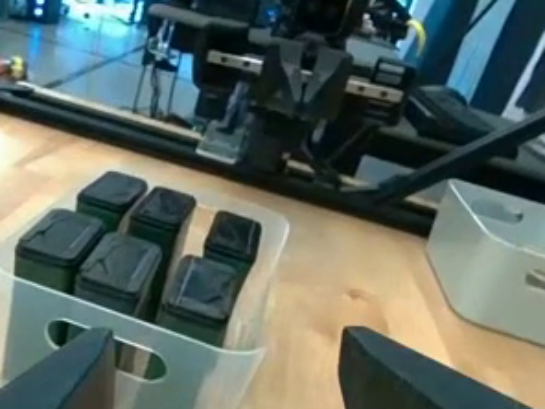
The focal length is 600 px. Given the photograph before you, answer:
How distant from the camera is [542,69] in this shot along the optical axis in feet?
18.699

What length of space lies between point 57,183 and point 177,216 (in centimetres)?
26.6

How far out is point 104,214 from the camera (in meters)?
0.346

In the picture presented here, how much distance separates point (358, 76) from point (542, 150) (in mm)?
617

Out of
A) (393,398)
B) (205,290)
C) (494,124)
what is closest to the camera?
(393,398)

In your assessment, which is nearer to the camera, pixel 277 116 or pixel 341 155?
pixel 277 116

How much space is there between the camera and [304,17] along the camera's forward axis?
0.545 meters

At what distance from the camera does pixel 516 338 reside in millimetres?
567

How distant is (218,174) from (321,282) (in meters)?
0.252

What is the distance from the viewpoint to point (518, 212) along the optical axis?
0.730 m

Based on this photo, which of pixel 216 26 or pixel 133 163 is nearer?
pixel 216 26

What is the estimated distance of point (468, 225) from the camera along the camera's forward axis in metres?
0.599

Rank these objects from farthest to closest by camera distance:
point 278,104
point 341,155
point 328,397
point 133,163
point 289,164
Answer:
point 341,155
point 289,164
point 133,163
point 278,104
point 328,397

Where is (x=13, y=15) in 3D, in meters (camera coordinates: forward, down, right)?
(4.436, -1.457, -1.984)

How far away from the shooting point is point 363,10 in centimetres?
54.2

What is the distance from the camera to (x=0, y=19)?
4.394 metres

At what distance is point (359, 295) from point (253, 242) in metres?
0.214

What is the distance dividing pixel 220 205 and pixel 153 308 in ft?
1.071

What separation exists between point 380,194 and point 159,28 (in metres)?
0.540

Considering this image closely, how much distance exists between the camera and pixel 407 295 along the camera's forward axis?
578mm

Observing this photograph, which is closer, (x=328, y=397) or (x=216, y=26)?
(x=328, y=397)

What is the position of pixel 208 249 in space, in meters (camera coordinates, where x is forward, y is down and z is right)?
(0.338, 0.026, -0.037)

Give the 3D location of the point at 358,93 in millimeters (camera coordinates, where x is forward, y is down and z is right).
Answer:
(552, -96, 71)
